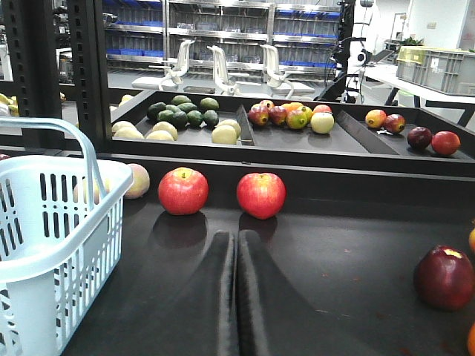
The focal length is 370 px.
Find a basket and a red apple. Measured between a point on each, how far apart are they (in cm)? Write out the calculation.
Basket: pixel (48, 218), depth: about 58.7 cm
Red apple: pixel (183, 189), depth: about 69.3 cm
Gap in the image plane: about 20.2 cm
Depth gap = 69.3 - 58.7 = 10.6 cm
Total distance = sqrt(gap in the image plane^2 + depth gap^2) = sqrt(20.2^2 + 10.6^2) = 22.8 cm
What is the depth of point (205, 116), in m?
1.349
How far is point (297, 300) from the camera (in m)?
0.079
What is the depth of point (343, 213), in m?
0.782
